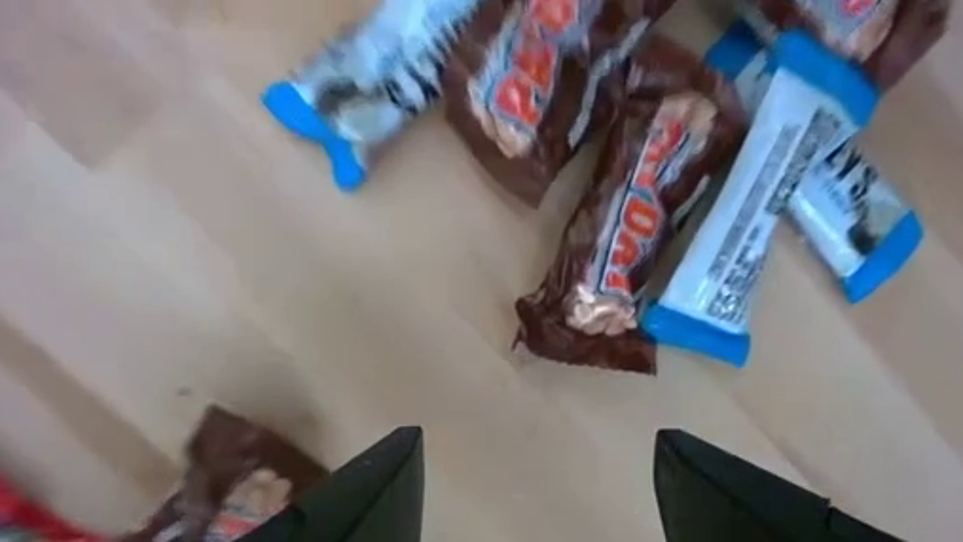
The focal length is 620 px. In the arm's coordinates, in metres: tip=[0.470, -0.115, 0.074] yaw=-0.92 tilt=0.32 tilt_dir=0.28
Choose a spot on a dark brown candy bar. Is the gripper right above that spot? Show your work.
Dark brown candy bar: pixel (533, 76)
Going straight down, the gripper lands at: (490, 397)
Gap right in the picture ≈ 0.008 m
Gap up in the picture ≈ 0.085 m
Picture right, in the arm's axes = (cos(yaw), sin(yaw)) = (cos(-0.92), sin(-0.92)) = (0.606, -0.796)
Picture up, in the arm's axes = (-sin(yaw), cos(yaw)) = (0.796, 0.606)
Move = gap right * picture right + gap up * picture up = 0.008 * (0.606, -0.796) + 0.085 * (0.796, 0.606) = (0.073, 0.045) m
New position = tip + move = (0.470, -0.115) + (0.073, 0.045) = (0.543, -0.070) m
Length of the move = sqrt(0.073^2 + 0.045^2) = 0.086 m
Lined up (within 0.02 m)? 0.086 >= 0.02, so no
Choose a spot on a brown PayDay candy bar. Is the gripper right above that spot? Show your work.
Brown PayDay candy bar: pixel (673, 141)
Going straight down, the gripper lands at: (490, 397)
Gap right in the picture ≈ 0.049 m
Gap up in the picture ≈ 0.072 m
Picture right, in the arm's axes = (cos(yaw), sin(yaw)) = (cos(-0.92), sin(-0.92)) = (0.606, -0.796)
Picture up, in the arm's axes = (-sin(yaw), cos(yaw)) = (0.796, 0.606)
Move = gap right * picture right + gap up * picture up = 0.049 * (0.606, -0.796) + 0.072 * (0.796, 0.606) = (0.087, 0.005) m
New position = tip + move = (0.470, -0.115) + (0.087, 0.005) = (0.557, -0.110) m
Length of the move = sqrt(0.087^2 + 0.005^2) = 0.087 m
Lined up (within 0.02 m)? 0.087 >= 0.02, so no
